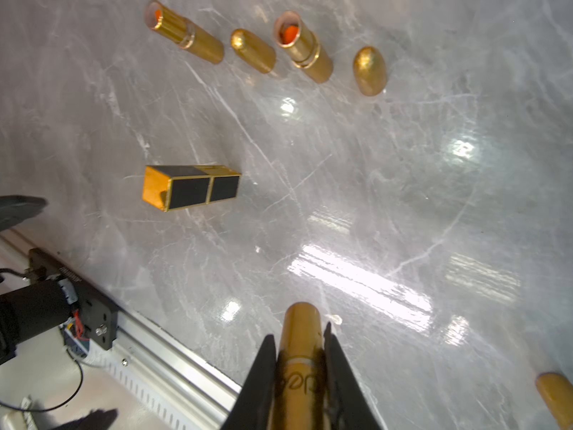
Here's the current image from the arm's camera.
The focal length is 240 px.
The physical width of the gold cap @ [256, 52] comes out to 1.9 centimetres.
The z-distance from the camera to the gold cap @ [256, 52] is 17.2 centimetres.
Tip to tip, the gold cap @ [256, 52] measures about 3.7 centimetres.
